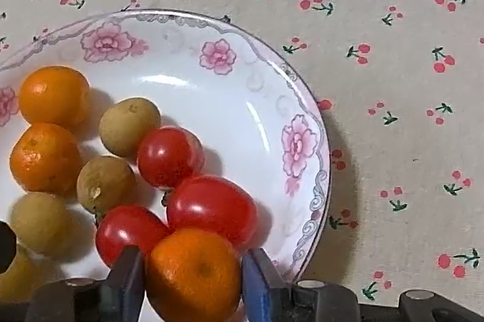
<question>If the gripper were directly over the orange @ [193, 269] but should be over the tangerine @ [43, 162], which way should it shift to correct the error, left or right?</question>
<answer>left</answer>
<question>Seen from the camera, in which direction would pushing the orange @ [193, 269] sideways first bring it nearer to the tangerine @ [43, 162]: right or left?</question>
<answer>left</answer>
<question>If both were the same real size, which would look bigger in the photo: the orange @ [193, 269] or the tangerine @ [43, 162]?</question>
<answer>the orange</answer>
